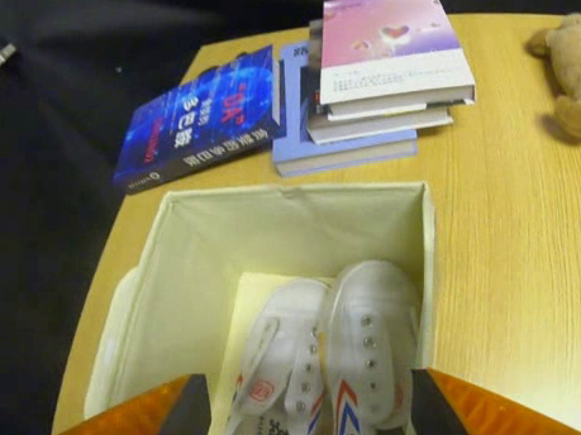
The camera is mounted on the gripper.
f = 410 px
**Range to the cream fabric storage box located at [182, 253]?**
31.8 cm.

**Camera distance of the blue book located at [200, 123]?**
51.0 cm.

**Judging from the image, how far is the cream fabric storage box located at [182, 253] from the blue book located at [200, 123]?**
25.8 cm.

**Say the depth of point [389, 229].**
28.7 cm.

